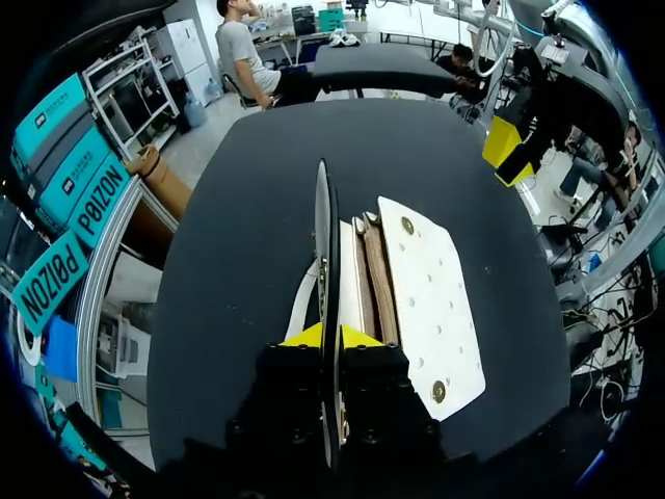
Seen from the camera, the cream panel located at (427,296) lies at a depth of seventeen centimetres.
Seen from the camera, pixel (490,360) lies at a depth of twenty-one centimetres.
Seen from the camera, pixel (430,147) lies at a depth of forty-two centimetres.
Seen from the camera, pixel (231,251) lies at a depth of thirty-three centimetres.
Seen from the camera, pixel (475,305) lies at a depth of twenty-five centimetres.
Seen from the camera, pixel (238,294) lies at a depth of twenty-nine centimetres.
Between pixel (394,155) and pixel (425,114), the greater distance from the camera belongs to pixel (425,114).
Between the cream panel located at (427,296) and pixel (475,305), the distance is fifteen centimetres.
